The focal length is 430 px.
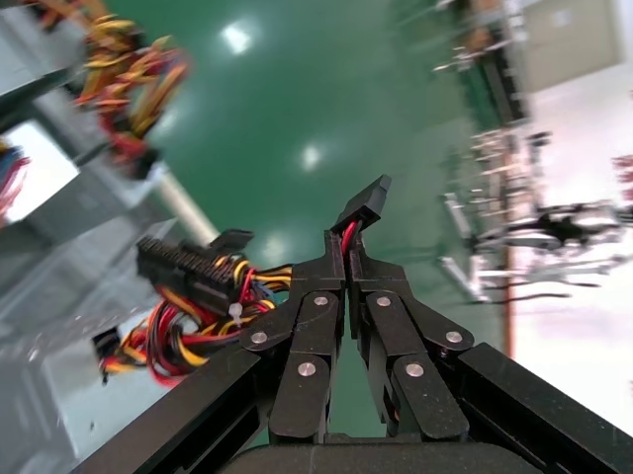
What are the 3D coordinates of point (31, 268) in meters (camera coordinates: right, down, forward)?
(-0.296, 0.032, 0.443)

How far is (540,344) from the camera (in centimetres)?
448.8

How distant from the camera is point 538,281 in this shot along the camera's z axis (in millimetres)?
4706

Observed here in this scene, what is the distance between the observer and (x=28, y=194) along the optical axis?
40.2 cm

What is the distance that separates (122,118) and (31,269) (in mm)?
184

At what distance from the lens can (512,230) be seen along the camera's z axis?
4.384 metres

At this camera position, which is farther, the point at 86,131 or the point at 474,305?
the point at 474,305

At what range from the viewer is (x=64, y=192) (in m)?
0.447

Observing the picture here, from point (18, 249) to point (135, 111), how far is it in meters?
0.186

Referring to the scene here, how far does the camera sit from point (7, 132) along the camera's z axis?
405 mm

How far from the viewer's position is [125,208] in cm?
49.6

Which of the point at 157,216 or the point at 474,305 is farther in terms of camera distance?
the point at 474,305

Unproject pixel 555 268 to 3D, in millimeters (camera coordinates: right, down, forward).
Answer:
(2527, 331, 4541)

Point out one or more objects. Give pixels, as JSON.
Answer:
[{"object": "black connector", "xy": [365, 201]}]

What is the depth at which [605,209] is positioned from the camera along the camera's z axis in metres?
3.891

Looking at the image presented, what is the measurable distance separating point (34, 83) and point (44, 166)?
8.6cm

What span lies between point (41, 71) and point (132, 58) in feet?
0.292
